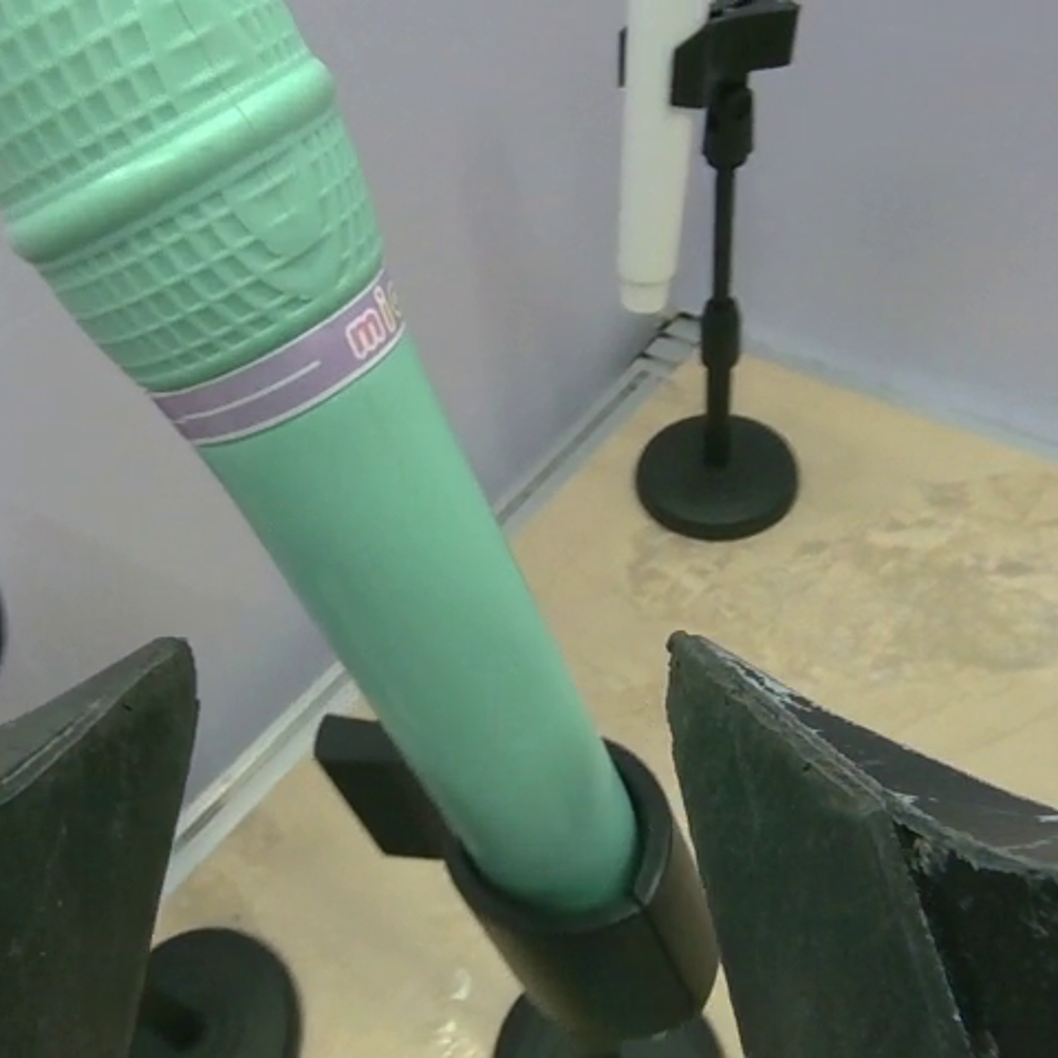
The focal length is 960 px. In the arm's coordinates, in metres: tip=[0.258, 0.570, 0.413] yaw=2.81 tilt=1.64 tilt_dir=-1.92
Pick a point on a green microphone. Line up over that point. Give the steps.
Green microphone: at (364, 508)
Spot straight below the gripper: (440, 766)
Gap right in the picture ≈ -0.002 m
Gap up in the picture ≈ 0.012 m
Picture right, in the arm's axes = (cos(yaw), sin(yaw)) = (cos(2.81), sin(2.81)) = (-0.946, 0.326)
Picture up, in the arm's axes = (-sin(yaw), cos(yaw)) = (-0.326, -0.946)
Move = gap right × picture right + gap up × picture up = -0.002 × (-0.946, 0.326) + 0.012 × (-0.326, -0.946) = (-0.002, -0.012) m
New position = tip + move = (0.258, 0.570) + (-0.002, -0.012) = (0.256, 0.558) m
Length of the move = √((-0.002)² + (-0.012)²) = 0.012 m
Lined up before the move (within 0.02 m)? 0.012 < 0.02, so yes
